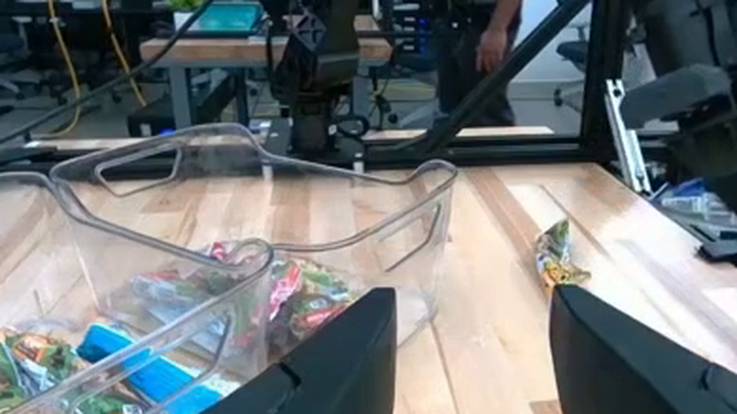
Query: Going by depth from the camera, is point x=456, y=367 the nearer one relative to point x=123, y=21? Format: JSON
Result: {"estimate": true}
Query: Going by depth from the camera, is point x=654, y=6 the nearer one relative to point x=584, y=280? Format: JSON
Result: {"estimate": true}
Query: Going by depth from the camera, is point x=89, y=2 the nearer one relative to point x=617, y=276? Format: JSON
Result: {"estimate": false}
